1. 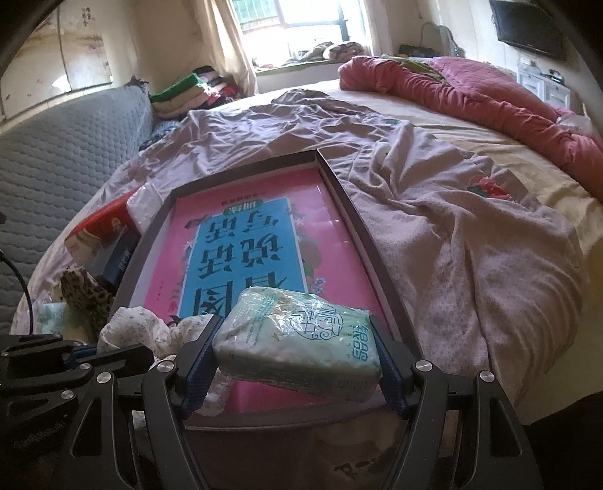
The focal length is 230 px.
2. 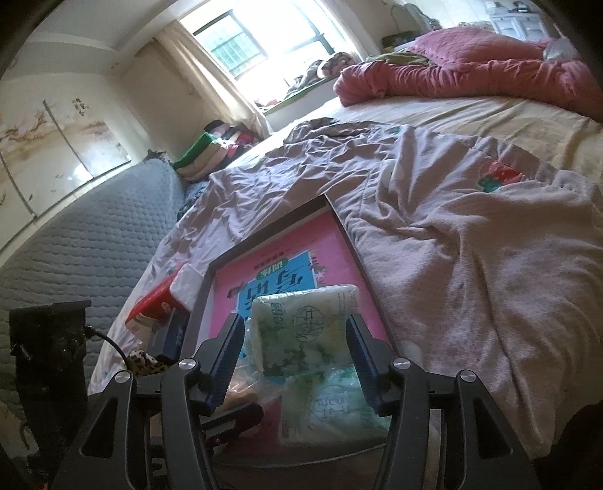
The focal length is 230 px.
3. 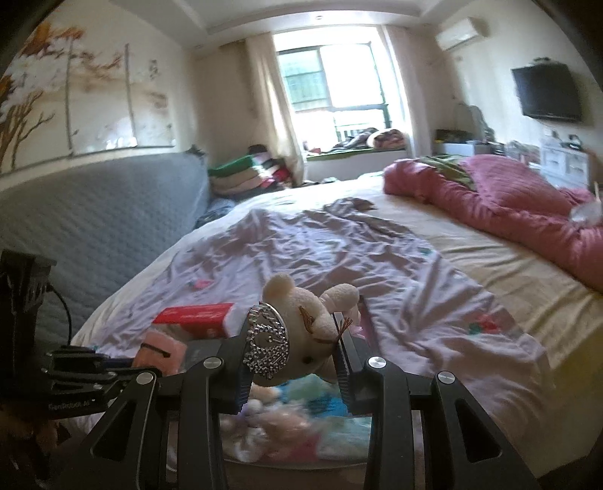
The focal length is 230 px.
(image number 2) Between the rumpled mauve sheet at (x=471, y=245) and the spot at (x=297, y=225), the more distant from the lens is the spot at (x=297, y=225).
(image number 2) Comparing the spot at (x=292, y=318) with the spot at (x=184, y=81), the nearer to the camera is the spot at (x=292, y=318).
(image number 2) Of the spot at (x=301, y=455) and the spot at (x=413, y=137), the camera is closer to the spot at (x=301, y=455).
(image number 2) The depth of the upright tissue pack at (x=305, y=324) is 13.4 centimetres.
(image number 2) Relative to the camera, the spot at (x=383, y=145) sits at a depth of 38.9 centimetres.
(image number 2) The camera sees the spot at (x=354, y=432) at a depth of 9.9 centimetres.
